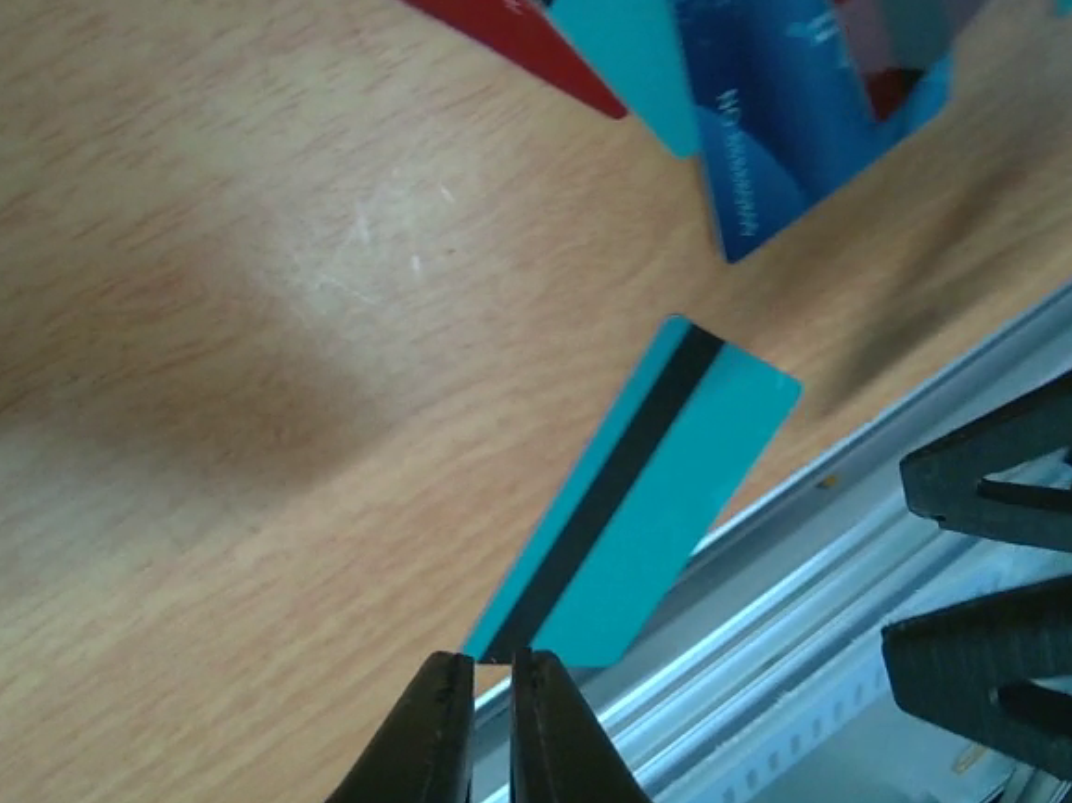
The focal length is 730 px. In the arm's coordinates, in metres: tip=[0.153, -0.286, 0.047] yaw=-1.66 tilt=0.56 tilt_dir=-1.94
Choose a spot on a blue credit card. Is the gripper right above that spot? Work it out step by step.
Blue credit card: pixel (701, 405)
Where the gripper would land: (375, 518)
Offset right in the image ≈ 0.072 m
Offset up in the image ≈ 0.001 m
Image right, in the arm's axes = (cos(yaw), sin(yaw)) = (cos(-1.66), sin(-1.66)) = (-0.089, -0.996)
Image up, in the arm's axes = (-sin(yaw), cos(yaw)) = (0.996, -0.089)
Move = offset right * image right + offset up * image up = 0.072 * (-0.089, -0.996) + 0.001 * (0.996, -0.089) = (-0.005, -0.072) m
Target = tip + move = (0.153, -0.286) + (-0.005, -0.072) = (0.148, -0.358) m
Length of the move = sqrt((-0.005)^2 + (-0.072)^2) = 0.072 m
Lined up (within 0.02 m)? 0.072 >= 0.02, so no
